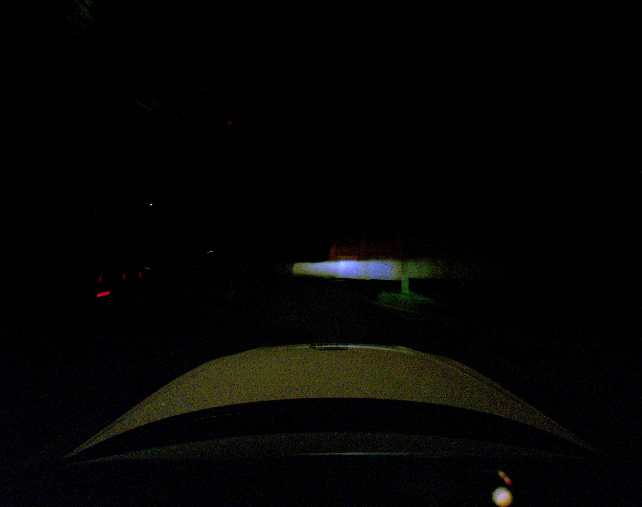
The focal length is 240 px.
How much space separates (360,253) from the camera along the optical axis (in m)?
19.5

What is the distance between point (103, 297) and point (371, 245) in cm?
1652

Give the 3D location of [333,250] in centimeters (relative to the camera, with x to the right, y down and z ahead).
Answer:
(69, -10, 2170)

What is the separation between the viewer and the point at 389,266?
18.1 meters

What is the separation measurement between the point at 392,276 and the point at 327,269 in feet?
20.5

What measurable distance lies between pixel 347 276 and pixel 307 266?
4903 millimetres

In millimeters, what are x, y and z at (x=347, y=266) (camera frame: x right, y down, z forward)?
(1940, 1207, 20912)

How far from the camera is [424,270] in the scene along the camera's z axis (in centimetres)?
1602

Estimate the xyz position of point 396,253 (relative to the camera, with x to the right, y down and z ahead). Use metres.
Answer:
(5.12, 0.13, 17.34)

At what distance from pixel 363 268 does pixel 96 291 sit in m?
16.7

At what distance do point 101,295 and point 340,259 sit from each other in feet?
59.2

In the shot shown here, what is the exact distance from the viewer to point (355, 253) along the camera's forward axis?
65.3 feet

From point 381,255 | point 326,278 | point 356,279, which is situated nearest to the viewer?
point 381,255

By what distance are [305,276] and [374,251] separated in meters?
8.40

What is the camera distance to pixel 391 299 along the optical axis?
7898mm

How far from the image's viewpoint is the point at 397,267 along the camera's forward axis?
17.2 m

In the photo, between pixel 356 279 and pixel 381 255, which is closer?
pixel 381 255

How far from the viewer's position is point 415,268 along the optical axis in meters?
16.4

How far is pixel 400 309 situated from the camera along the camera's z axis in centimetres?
697

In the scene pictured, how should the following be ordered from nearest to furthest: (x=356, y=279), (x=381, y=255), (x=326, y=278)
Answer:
(x=381, y=255)
(x=356, y=279)
(x=326, y=278)

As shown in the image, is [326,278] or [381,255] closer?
[381,255]

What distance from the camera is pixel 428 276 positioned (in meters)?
15.6
